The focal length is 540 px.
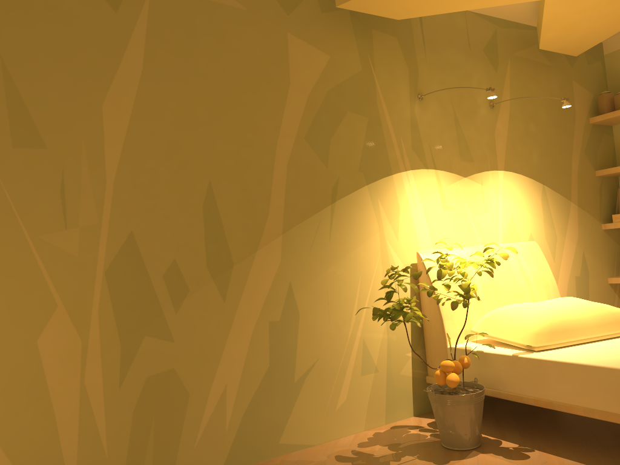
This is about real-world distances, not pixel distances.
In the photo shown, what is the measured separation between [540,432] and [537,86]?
7.76ft

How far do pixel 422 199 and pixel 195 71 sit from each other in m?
1.44

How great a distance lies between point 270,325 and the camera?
8.29 feet

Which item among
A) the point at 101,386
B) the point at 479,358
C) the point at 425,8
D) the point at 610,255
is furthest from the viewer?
the point at 610,255

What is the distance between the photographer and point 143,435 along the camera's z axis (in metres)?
2.19

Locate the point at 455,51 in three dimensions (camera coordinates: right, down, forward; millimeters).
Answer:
(908, -1127, 3349)

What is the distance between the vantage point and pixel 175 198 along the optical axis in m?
2.35

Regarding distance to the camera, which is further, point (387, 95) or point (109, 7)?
point (387, 95)

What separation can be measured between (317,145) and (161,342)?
1232 mm

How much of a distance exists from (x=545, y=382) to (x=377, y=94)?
1.70m

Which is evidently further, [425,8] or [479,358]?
[425,8]

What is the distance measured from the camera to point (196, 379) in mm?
2324

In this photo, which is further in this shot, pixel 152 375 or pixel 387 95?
pixel 387 95

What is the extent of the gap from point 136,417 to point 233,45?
5.64ft

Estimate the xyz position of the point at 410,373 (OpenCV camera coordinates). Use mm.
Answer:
(551, 772, 2932)

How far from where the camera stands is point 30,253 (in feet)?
6.70

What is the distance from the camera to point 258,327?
2495 millimetres

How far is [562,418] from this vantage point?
2.67 meters

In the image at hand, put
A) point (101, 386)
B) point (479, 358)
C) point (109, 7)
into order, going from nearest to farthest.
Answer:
point (101, 386)
point (109, 7)
point (479, 358)

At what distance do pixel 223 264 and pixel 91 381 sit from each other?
2.36 ft

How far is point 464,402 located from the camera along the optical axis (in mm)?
2333

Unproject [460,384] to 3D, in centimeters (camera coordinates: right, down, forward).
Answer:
(72, 73, 257)

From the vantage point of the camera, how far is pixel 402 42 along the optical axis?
123 inches
